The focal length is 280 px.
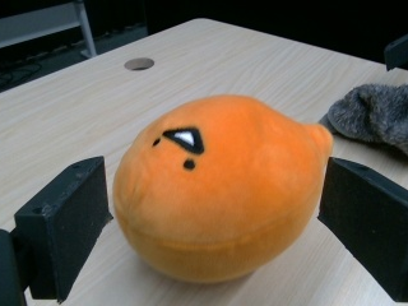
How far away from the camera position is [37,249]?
6.3 cm

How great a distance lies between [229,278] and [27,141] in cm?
28.1

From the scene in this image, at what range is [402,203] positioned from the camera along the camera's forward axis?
7.1 centimetres

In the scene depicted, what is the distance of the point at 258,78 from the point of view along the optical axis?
1.368 feet

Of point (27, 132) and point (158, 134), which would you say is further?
point (27, 132)

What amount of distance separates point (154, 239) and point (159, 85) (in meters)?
0.30

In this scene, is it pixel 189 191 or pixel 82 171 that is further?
pixel 189 191

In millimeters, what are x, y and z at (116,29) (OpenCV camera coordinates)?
(-730, -1029, 2270)

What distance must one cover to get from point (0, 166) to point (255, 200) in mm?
278

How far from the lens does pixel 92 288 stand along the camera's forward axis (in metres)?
0.19

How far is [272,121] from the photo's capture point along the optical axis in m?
0.17

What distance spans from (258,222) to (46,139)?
0.906ft

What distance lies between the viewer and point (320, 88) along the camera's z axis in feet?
1.29

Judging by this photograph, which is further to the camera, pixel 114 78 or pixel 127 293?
pixel 114 78

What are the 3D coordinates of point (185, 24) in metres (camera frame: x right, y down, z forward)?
(-0.040, -0.276, 0.593)

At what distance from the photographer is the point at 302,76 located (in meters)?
0.42

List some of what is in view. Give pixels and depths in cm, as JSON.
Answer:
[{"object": "plush toy", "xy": [219, 191], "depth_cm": 13.7}]

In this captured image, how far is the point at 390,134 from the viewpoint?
0.888 ft
